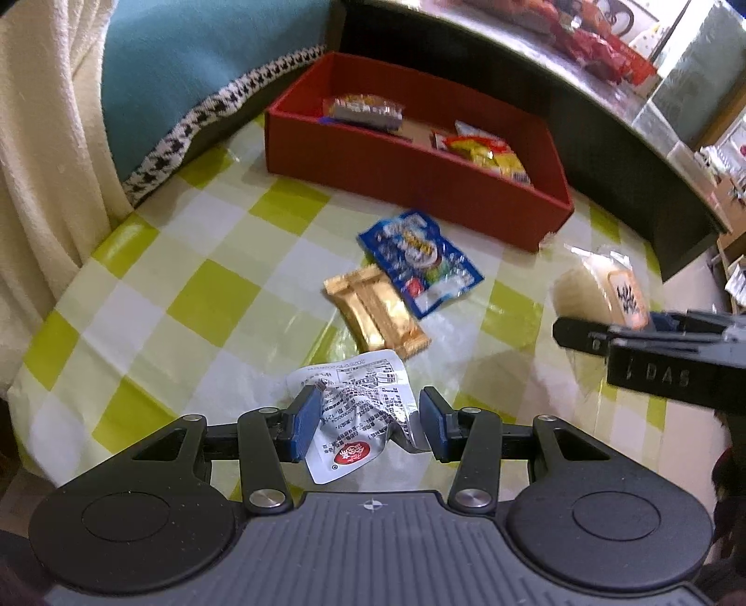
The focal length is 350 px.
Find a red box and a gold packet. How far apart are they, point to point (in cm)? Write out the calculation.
Red box: pixel (361, 161), depth ≈ 27.4 cm
Gold packet: pixel (379, 320), depth ≈ 24.9 cm
Gap in the image plane ≈ 13.5 cm
Depth gap = 27.4 − 24.9 = 2.5 cm
Distance = √(gap in the image plane² + depth gap²) = √(13.5² + 2.5²) = 13.7 cm
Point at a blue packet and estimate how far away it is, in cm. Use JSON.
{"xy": [425, 268], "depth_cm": 26.8}
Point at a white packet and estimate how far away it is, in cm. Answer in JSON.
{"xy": [369, 396], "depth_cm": 15.0}
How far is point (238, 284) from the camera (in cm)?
24.8
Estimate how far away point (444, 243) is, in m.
0.289
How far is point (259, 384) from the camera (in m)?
0.222
